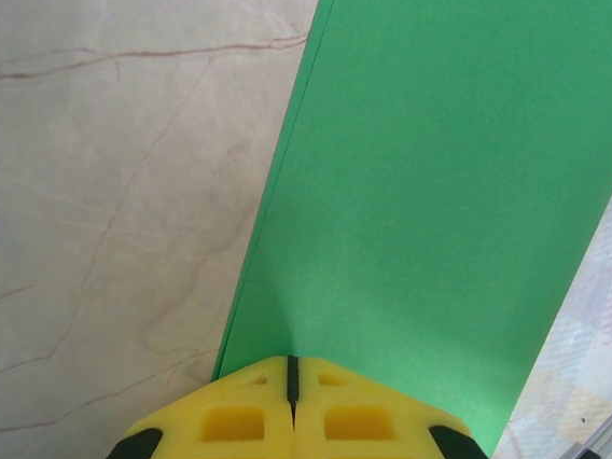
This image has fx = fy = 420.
Input: How far away does the green paper at 447,177 sit from the point where this was shot?
Output: 104 mm
Input: From where this photo was taken, how far away is point 82,279?
Output: 60 mm
Input: what is distance of point 336,150 to the camera
Output: 81 mm
Input: Which object has the greater depth, point 379,279 or point 576,157?
Output: point 576,157
Input: Check whether point 562,371 lies at a greater depth than point 106,127. Yes or no?
Output: yes
Input: distance from camera to point 468,148?
Output: 105 mm
Input: Could you tell me how far apart the green paper at 447,177 and point 562,371 really are?
Output: 202 mm
